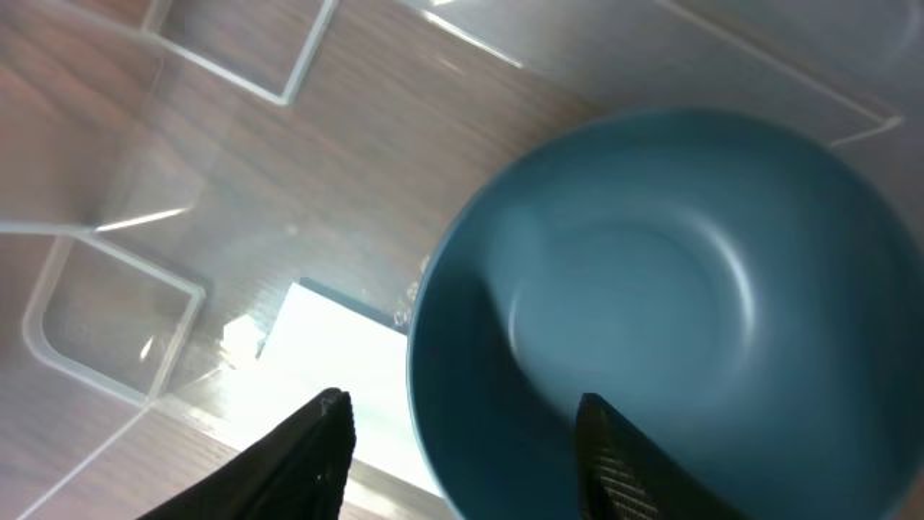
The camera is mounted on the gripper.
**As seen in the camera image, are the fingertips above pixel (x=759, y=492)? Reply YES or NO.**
YES.

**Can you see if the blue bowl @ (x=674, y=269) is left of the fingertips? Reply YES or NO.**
NO.

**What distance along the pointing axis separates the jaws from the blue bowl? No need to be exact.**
The blue bowl: 11 cm.

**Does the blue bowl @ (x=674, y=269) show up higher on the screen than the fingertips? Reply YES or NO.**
YES.

